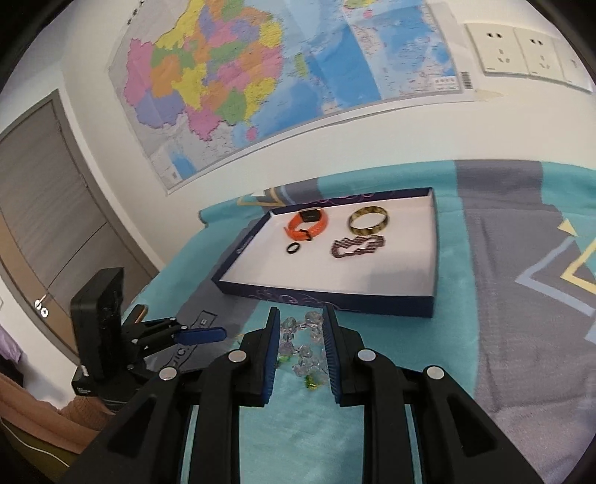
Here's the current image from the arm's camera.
the depth at the surface at column 322, row 87? Answer in a sentence. -> The range from the camera to the surface at column 322, row 87 is 30cm.
The surface at column 140, row 203 from the surface at column 140, row 199, distance? Answer in a sentence. -> A straight line from the surface at column 140, row 203 to the surface at column 140, row 199 would be 5cm long.
Is the surface at column 299, row 94 less than 74cm out from the lens? Answer yes or no. -> yes
Compare the depth of the surface at column 181, row 103 and the surface at column 140, row 203. Which is farther? Answer in a sentence. -> Of the surface at column 181, row 103 and the surface at column 140, row 203, the one sitting further away is the surface at column 140, row 203.
Find the depth of the surface at column 455, row 177. Answer in a sentence. -> The estimated depth of the surface at column 455, row 177 from the camera is 28cm.
